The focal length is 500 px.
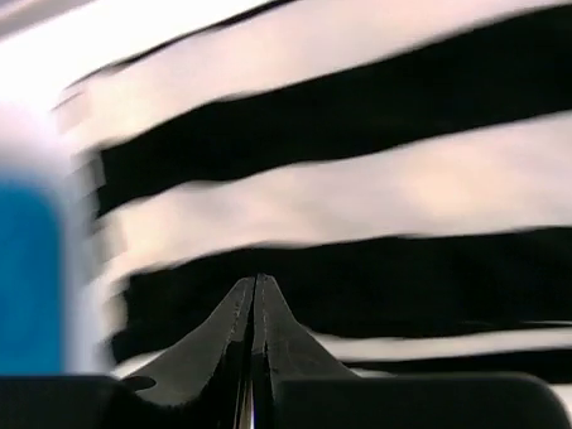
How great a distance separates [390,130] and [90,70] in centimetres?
27.2

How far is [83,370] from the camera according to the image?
16.21 inches

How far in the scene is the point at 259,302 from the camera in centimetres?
12.1

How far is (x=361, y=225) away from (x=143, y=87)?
0.21 meters

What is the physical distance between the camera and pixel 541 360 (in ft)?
0.84

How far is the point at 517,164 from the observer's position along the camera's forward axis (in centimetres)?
27.2

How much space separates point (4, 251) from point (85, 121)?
0.12 meters

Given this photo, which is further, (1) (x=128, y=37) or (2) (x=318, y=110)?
(1) (x=128, y=37)

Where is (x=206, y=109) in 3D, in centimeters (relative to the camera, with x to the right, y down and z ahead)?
(-5.7, -7.5, 35.5)

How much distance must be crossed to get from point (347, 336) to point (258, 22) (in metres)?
0.22

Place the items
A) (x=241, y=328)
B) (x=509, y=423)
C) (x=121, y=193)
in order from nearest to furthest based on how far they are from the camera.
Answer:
1. (x=509, y=423)
2. (x=241, y=328)
3. (x=121, y=193)

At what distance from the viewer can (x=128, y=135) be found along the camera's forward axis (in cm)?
39.1

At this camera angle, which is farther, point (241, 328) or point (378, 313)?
point (378, 313)

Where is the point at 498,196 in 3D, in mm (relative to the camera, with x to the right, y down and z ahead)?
(115, -10, 273)

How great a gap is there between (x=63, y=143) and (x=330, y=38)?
9.84 inches

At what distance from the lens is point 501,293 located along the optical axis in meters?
0.27

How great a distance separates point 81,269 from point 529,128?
1.141 ft

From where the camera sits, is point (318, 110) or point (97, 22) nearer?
point (318, 110)

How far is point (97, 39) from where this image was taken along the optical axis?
43.0 centimetres

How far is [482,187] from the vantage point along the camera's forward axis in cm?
27.6

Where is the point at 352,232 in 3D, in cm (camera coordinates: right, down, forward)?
(3.9, 1.1, 29.6)

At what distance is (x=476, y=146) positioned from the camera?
0.28m

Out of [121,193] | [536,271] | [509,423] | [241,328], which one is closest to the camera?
[509,423]
